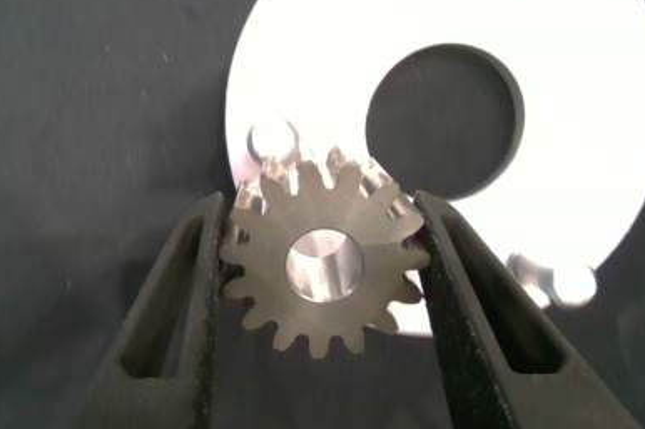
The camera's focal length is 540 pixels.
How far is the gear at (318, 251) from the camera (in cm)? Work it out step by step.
Real span ≈ 3.6 cm
Edges: (228, 231), (406, 271)
Span in pixels = √((406 − 228)² + (271 − 231)²) = 182 px
Depth = focal length × real span / span in pixels = 540 × 3.6 / 182 = 10.7 cm
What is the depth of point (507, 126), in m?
0.174
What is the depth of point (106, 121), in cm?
17.8
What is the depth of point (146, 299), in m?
0.088
